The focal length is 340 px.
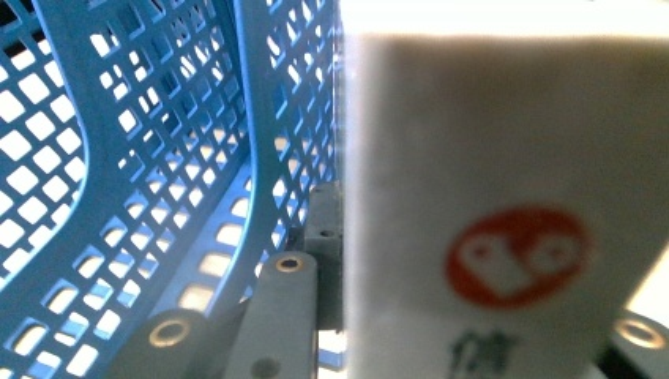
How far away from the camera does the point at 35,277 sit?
0.138 m

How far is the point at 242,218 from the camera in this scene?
9.86 inches

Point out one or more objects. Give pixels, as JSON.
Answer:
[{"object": "flat white card", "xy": [491, 196]}]

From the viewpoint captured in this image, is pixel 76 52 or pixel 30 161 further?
pixel 30 161

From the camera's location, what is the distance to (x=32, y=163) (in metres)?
0.206

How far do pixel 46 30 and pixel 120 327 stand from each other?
0.147m

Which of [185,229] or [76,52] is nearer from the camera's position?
[76,52]

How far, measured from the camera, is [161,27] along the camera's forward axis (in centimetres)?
17.9

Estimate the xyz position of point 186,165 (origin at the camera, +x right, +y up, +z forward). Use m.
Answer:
(-0.093, 0.015, 0.217)

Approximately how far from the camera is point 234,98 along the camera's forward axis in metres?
0.256

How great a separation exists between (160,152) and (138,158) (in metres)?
0.015

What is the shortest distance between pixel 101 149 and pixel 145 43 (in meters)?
0.058

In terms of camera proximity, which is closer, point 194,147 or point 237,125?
point 194,147

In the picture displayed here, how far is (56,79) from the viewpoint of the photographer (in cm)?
21.2

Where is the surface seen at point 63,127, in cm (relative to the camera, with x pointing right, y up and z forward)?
(-17.6, 4.0, 22.2)

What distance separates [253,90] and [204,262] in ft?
0.502

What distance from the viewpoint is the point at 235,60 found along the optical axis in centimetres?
24.7

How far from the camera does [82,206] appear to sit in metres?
0.153
